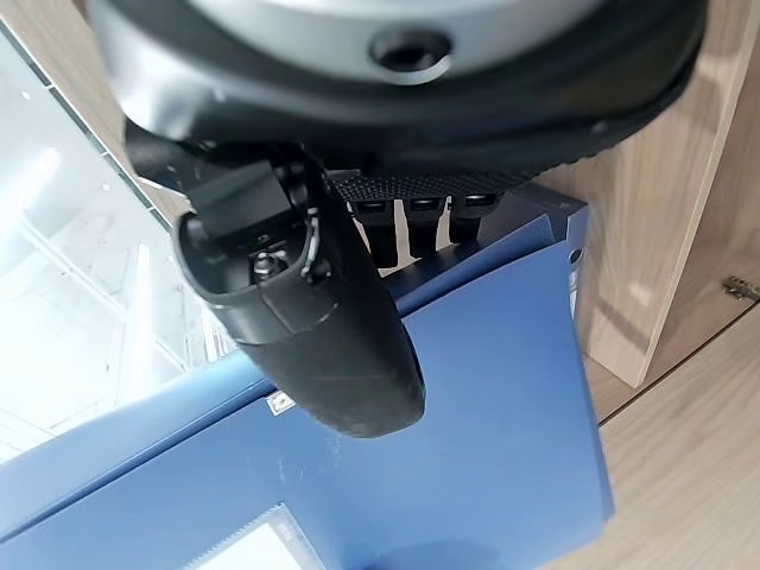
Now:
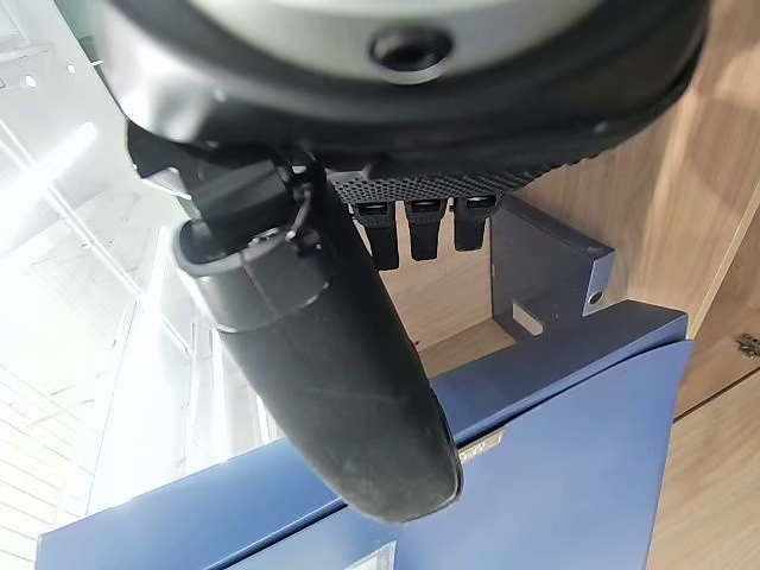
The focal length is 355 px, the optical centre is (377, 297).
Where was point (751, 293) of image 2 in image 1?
[733, 235]
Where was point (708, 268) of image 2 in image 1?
[683, 208]
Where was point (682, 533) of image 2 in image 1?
[688, 484]
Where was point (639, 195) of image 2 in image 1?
hidden
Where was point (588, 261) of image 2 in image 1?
[562, 218]
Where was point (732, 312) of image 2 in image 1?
[716, 256]
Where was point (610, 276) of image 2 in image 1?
[587, 232]
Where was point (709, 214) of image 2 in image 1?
[678, 149]
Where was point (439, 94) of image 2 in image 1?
on the gripper
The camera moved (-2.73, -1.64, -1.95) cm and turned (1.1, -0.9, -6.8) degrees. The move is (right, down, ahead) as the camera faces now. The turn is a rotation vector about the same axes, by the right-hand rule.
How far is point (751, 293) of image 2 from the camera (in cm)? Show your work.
Match in image 1: (733, 235)
Lens distortion: small
With the camera's turn undone = (733, 235) rotated by (-1.1, 0.9, 6.8) degrees = (748, 284)
Shift in y = 284 - 293 = -9 px, too small to triangulate
Estimated depth ≈ 66.5 cm
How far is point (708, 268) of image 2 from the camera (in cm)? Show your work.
Match in image 1: (683, 208)
Lens distortion: small
With the camera's turn undone = (683, 208) rotated by (-1.1, 0.9, 6.8) degrees = (700, 251)
Shift in y = 251 - 268 = -17 px
Pixels from centre = 251 - 297 = -46 px
Depth = (focal length × move down - pixels from centre × move ahead) / shift = (355 × (-1.64) - (-46) × (-1.95)) / (-17) = (-582.2 - 89.7) / (-17) = -671.9 / (-17) = 39.5 cm
